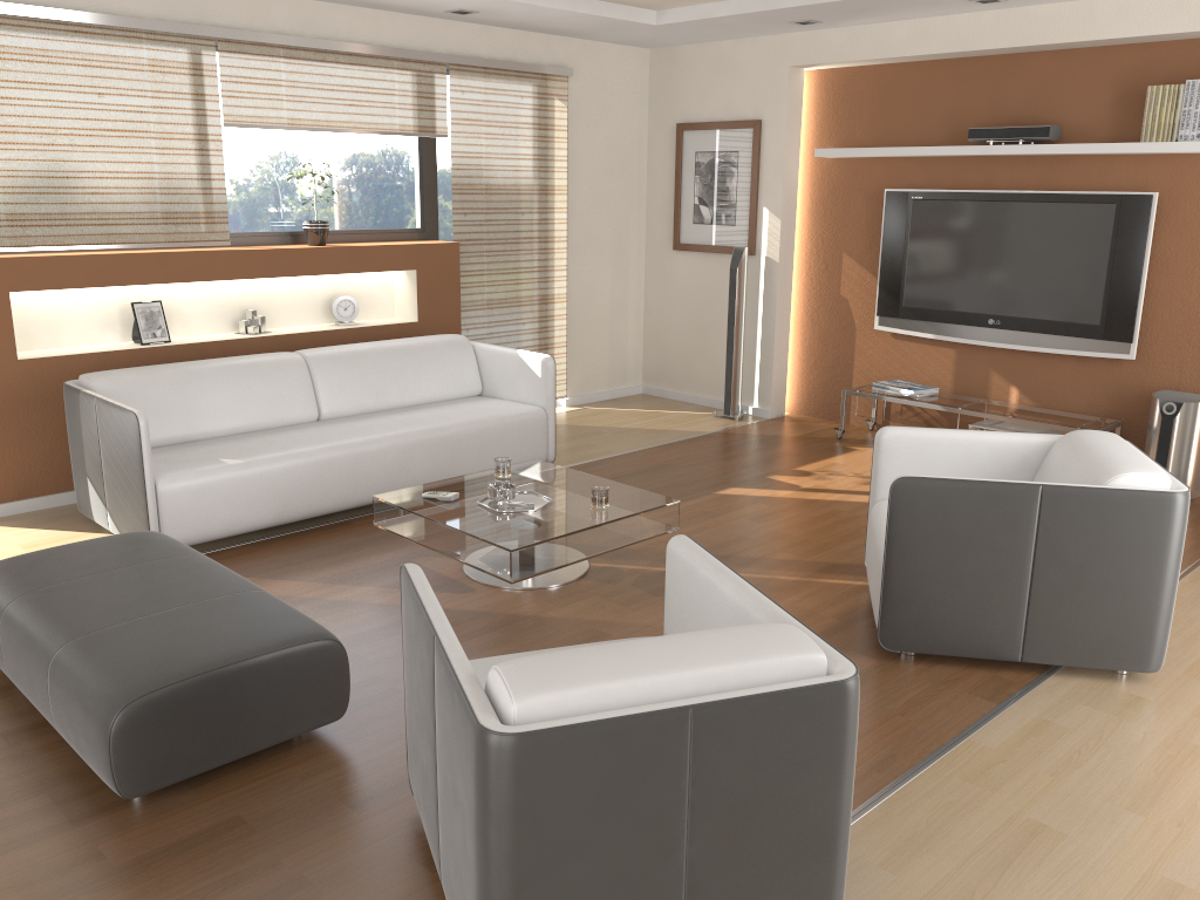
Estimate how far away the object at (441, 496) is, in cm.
426.5
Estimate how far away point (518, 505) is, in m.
4.133
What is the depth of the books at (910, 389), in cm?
644.4
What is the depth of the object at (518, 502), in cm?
421.9
